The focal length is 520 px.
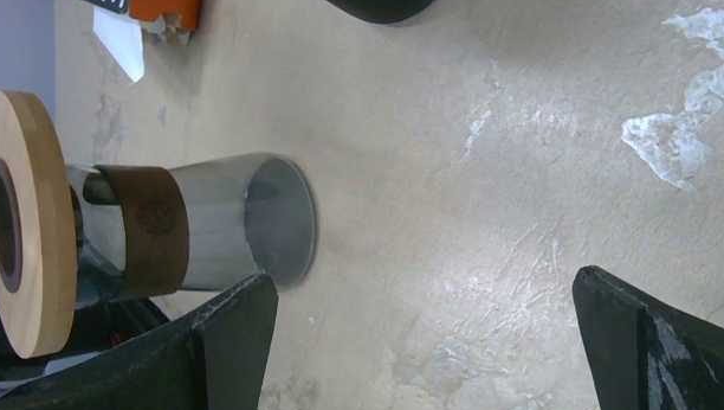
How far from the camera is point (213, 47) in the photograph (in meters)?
0.399

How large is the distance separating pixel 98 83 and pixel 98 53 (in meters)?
0.030

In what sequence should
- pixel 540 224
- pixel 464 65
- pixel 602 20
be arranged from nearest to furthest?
pixel 602 20 → pixel 540 224 → pixel 464 65

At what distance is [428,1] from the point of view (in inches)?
9.43

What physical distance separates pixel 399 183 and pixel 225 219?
0.318ft

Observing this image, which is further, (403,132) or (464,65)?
(403,132)

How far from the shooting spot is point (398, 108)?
0.855 ft

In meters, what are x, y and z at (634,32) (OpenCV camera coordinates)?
(0.095, -0.060, 0.173)

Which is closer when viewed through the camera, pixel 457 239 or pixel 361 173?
pixel 457 239

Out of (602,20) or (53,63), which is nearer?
(602,20)

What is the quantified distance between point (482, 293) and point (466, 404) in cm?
5.6

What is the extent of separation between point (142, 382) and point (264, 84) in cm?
28.7

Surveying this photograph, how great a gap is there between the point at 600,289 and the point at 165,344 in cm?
9.9

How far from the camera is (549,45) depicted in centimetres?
19.7

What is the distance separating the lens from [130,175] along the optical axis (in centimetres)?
26.8

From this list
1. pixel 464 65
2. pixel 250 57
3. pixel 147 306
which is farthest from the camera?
pixel 147 306

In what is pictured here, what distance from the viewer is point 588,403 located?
18.8cm

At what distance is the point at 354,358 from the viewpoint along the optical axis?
0.962ft

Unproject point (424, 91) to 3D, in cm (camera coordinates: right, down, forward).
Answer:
(3.0, -5.4, 24.7)

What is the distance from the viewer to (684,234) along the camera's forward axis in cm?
16.2

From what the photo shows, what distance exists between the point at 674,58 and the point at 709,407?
0.438 ft

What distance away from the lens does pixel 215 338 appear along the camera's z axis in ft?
0.361

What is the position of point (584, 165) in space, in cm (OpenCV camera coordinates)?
(8.5, -1.5, 18.8)
